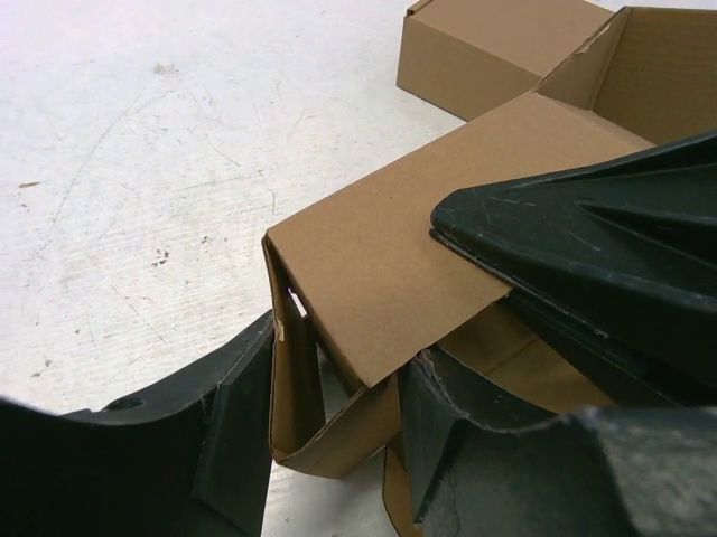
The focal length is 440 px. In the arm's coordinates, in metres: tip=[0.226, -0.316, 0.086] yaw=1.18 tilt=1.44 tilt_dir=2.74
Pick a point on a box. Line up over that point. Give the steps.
Box: pixel (474, 55)
Going straight down, the gripper lands at: (341, 324)
Offset right in the picture ≈ 0.077 m
Offset up in the picture ≈ 0.195 m
Picture right, in the arm's axes = (cos(yaw), sin(yaw)) = (cos(1.18), sin(1.18)) = (0.381, 0.925)
Picture up, in the arm's axes = (-sin(yaw), cos(yaw)) = (-0.925, 0.381)
Move = offset right × picture right + offset up × picture up = 0.077 × (0.381, 0.925) + 0.195 × (-0.925, 0.381) = (-0.151, 0.146) m
New position = tip + move = (0.226, -0.316) + (-0.151, 0.146) = (0.075, -0.170) m
Distance to move = √((-0.151)² + 0.146²) = 0.210 m
Lined up before the move (within 0.02 m)? 0.210 ≥ 0.02, so no
